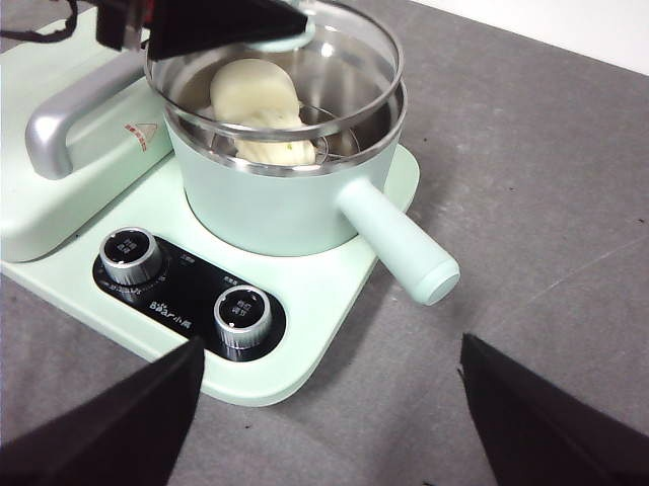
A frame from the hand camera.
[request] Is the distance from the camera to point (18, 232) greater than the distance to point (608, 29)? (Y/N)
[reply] N
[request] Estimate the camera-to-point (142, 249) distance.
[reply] Approximately 28.5 cm
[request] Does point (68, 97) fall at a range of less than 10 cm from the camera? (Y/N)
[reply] N
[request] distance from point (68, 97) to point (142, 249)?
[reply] Approximately 10.6 cm
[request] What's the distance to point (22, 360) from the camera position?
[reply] Approximately 30.8 cm
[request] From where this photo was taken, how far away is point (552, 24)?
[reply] Approximately 62.5 cm
